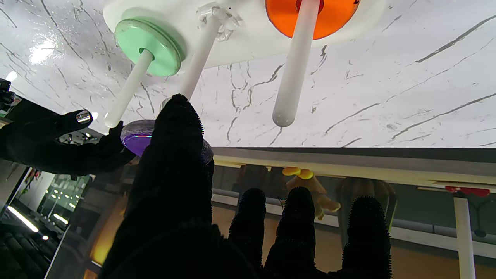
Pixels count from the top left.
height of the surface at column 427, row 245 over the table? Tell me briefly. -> The surface at column 427, row 245 is 101mm above the table.
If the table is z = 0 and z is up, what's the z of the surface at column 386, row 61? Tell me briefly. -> Measured up from the table, the surface at column 386, row 61 is at 0mm.
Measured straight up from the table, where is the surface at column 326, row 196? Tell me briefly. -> Measured up from the table, the surface at column 326, row 196 is at 34mm.
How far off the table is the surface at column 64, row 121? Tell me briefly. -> The surface at column 64, row 121 is 112mm above the table.
